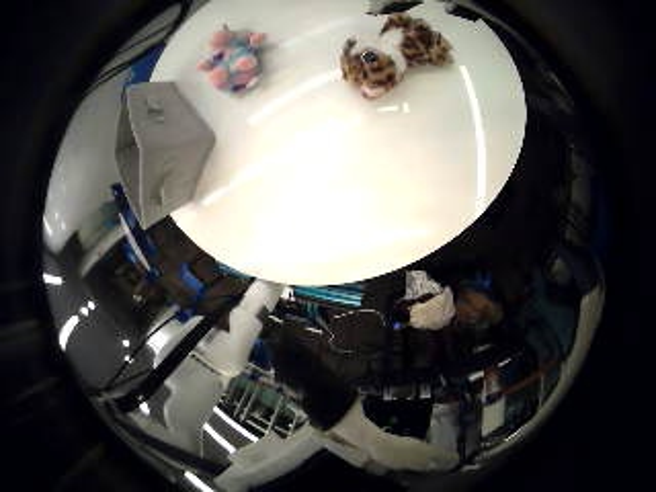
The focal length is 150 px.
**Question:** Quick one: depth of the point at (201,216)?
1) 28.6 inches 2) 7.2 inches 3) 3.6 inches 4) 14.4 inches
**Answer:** 4) 14.4 inches

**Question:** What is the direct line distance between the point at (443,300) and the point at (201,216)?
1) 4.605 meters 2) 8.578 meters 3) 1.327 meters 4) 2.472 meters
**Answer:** 3) 1.327 meters

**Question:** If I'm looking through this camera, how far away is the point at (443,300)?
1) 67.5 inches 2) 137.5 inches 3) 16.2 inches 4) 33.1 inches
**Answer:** 4) 33.1 inches

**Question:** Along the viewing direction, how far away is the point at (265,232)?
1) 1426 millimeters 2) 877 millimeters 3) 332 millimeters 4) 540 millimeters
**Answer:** 3) 332 millimeters

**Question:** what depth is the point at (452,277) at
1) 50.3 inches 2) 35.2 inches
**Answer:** 2) 35.2 inches

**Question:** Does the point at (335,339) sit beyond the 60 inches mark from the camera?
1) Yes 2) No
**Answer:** 1) Yes

